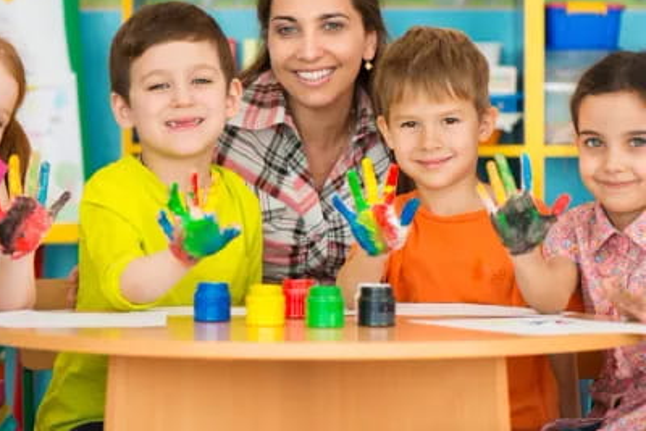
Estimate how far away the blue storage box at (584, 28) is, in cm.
370.7
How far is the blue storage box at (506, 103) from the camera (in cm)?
370.1
